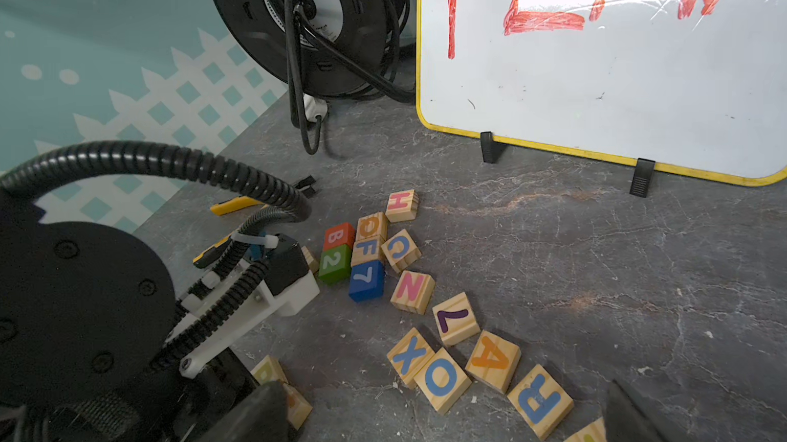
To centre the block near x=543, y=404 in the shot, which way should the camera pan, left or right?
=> Right
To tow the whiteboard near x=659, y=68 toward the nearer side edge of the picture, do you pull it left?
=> No
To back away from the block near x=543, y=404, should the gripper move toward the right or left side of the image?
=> Left
